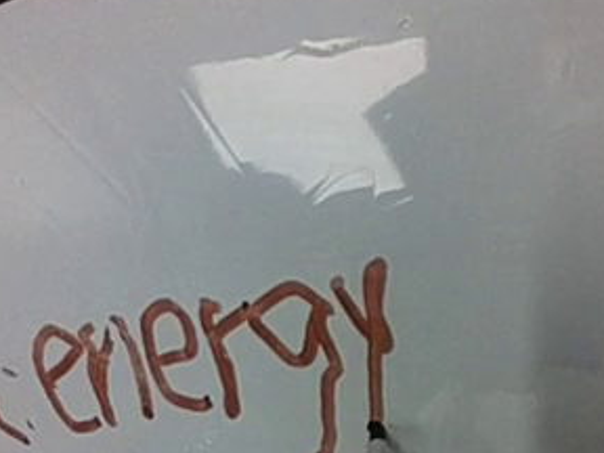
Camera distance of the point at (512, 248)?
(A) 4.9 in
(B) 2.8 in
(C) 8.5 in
A
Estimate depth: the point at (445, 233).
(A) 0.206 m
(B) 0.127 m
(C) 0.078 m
B
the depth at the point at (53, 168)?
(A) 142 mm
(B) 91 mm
A
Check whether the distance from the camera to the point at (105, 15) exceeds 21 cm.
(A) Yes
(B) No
B
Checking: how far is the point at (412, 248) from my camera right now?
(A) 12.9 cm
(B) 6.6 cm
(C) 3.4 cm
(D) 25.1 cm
A
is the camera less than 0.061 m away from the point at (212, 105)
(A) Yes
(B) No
B
